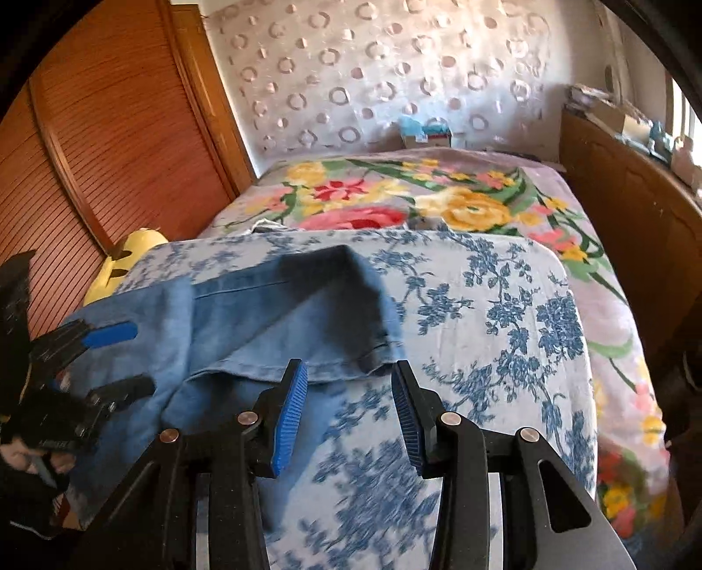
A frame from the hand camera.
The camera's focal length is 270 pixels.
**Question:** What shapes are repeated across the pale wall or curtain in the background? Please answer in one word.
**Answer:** Circles

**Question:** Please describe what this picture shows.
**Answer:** Black gripper jaws with blue pads are in front of a blue denim garment that is draped over a white surface with a blue floral pattern, with a colorful flowered cover behind it.

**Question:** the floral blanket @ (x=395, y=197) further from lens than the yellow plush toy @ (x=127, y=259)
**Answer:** yes

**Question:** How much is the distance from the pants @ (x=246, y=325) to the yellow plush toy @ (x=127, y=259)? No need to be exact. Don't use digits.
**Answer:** sixty-six centimetres

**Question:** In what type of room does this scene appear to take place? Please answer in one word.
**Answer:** Bedroom

